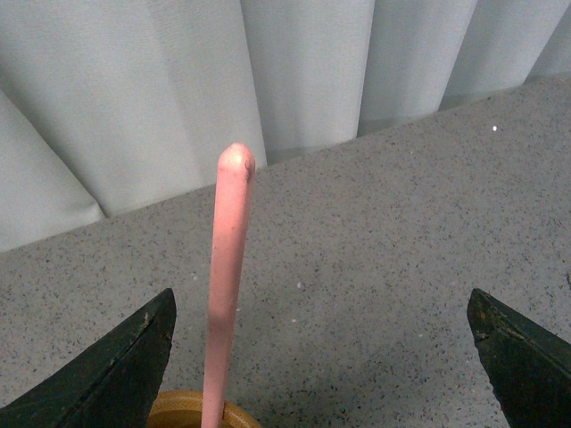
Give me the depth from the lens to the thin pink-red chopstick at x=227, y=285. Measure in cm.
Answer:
9.2 cm
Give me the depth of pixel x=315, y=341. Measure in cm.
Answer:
26.0 cm
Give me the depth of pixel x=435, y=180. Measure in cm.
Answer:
34.6 cm
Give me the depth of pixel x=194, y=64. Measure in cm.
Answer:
25.4 cm
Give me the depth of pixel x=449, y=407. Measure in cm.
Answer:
23.2 cm
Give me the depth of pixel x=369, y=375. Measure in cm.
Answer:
24.5 cm
